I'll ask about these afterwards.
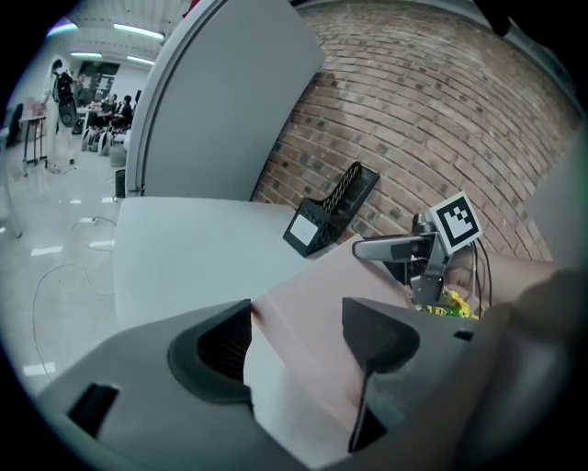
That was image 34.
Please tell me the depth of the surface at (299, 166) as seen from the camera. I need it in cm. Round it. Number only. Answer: 61
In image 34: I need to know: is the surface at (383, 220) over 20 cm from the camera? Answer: Yes
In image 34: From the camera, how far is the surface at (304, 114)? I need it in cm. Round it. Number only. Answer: 55
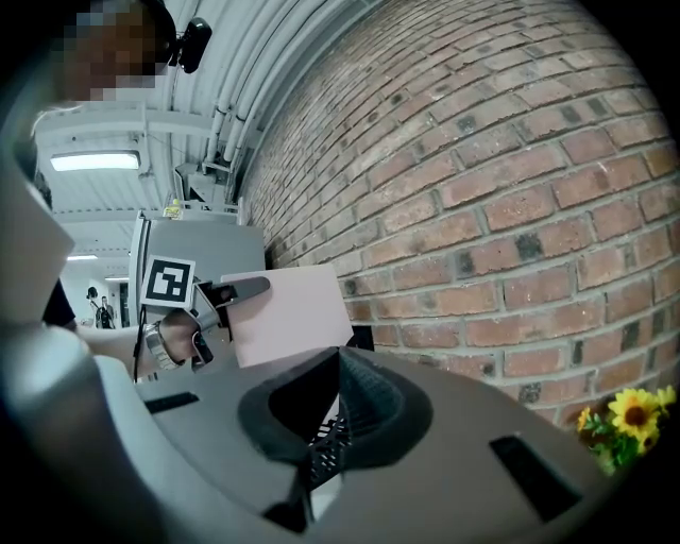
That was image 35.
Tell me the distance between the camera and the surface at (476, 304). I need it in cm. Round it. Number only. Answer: 20
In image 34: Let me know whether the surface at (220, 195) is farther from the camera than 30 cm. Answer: Yes
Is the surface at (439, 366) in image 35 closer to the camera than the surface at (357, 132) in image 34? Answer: Yes
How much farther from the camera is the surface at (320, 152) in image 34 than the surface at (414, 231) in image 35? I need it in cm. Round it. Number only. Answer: 27
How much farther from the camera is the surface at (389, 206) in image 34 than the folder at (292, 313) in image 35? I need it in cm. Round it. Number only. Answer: 16
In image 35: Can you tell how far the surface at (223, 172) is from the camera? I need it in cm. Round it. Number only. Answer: 137
